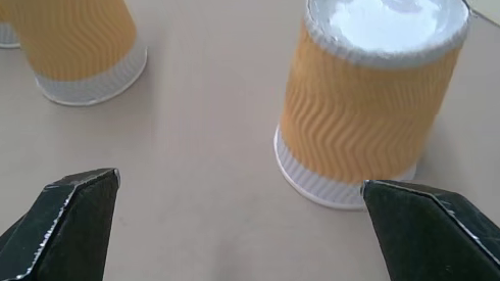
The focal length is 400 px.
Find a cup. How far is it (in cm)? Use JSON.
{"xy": [383, 35], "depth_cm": 13.7}
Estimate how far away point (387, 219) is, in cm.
9.2
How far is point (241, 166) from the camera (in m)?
0.216
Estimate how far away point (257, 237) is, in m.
0.193
